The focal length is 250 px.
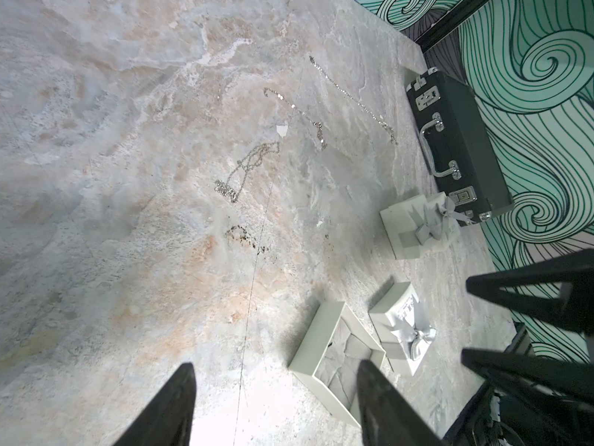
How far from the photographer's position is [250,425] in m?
0.19

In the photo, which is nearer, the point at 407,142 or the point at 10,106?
the point at 10,106

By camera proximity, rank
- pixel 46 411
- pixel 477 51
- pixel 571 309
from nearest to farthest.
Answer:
pixel 46 411, pixel 571 309, pixel 477 51

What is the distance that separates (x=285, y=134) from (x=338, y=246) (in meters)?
0.14

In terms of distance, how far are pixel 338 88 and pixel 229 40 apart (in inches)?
7.08

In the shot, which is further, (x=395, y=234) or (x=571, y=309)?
(x=395, y=234)

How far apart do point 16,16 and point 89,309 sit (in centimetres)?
20.0

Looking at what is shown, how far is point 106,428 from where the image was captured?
139 millimetres

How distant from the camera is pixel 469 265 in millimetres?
524

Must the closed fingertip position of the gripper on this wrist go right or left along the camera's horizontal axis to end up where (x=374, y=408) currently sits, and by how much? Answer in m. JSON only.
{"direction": "right", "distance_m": 0.032}

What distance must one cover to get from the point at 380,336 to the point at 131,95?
0.35 metres

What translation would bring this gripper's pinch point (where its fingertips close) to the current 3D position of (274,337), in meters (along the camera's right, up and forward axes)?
(-0.013, -0.045, 0.129)

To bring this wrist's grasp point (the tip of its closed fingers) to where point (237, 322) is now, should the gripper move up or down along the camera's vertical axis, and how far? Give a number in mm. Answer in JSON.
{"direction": "down", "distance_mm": 27}

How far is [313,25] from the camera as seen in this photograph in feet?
1.29

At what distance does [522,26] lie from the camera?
1.987 ft

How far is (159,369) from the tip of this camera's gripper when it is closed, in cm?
11.9

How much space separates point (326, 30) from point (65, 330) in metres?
0.49

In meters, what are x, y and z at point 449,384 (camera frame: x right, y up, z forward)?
(0.219, -0.218, 0.378)

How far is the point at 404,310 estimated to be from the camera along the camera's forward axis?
1.023 feet

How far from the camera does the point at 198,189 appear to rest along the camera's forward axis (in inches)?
8.38

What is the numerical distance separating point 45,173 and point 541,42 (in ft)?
2.87

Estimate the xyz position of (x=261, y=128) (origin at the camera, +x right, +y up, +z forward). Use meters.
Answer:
(-0.041, 0.098, 0.277)

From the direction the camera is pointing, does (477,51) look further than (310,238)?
Yes

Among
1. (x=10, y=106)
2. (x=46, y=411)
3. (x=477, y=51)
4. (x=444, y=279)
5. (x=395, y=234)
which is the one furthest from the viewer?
(x=477, y=51)

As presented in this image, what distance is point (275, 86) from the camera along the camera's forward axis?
308mm

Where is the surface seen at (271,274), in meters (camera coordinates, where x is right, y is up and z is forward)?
(-0.026, -0.047, 0.237)

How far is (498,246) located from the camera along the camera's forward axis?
0.66 m
